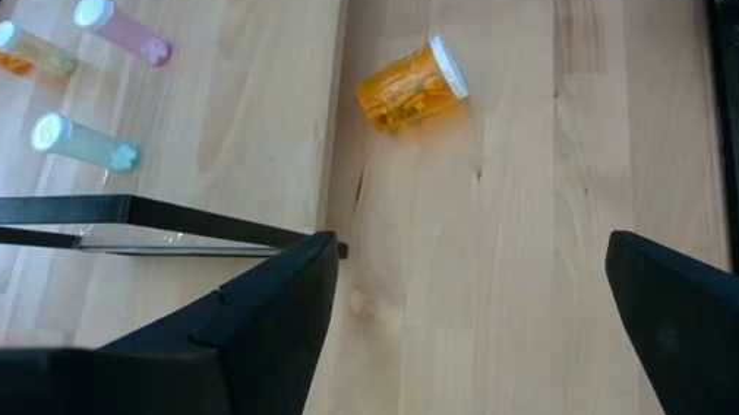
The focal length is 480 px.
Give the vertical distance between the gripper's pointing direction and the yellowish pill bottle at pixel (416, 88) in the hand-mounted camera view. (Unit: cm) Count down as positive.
-0.3
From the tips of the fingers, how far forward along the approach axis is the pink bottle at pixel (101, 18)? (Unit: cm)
24.3
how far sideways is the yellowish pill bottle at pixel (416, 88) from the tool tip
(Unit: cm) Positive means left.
+1.7
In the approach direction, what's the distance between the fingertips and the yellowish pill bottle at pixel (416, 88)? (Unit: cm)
21.8
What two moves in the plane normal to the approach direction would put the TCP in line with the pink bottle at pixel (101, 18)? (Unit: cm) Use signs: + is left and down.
+23.4, -4.7
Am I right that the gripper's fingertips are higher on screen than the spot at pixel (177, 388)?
yes
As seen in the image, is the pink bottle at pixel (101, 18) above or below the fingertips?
above
